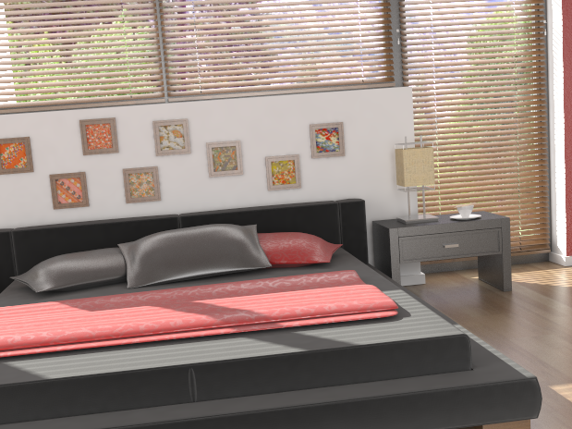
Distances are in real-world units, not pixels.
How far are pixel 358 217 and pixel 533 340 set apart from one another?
4.68 feet

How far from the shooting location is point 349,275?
12.0ft

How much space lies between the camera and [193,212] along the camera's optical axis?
482cm

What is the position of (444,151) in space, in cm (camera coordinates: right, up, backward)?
(103, 41, -534)

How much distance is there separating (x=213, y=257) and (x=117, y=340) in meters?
1.22

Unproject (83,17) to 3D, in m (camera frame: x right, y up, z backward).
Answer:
(-1.19, 1.16, -4.89)

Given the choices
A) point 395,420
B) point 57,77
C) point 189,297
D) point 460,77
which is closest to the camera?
point 395,420

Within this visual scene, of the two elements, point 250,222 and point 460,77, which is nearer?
point 250,222

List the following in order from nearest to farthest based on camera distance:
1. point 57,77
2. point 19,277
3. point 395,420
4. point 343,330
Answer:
point 395,420 < point 343,330 < point 19,277 < point 57,77

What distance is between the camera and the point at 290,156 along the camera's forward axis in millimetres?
4859

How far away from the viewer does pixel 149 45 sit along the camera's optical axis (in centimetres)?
503

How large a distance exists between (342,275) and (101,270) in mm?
1225

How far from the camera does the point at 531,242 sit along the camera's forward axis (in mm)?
5421

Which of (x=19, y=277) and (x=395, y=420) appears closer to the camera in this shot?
(x=395, y=420)

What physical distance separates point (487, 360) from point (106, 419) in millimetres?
1285

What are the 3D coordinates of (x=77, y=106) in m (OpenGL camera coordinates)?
(-1.24, 0.64, -4.93)

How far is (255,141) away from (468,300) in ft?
5.00

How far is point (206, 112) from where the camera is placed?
4774 millimetres

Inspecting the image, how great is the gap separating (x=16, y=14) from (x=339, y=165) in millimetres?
2081

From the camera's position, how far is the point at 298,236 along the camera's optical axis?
14.1ft

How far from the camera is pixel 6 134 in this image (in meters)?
4.64

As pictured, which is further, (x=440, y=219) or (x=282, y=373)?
(x=440, y=219)

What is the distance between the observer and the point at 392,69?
517 centimetres
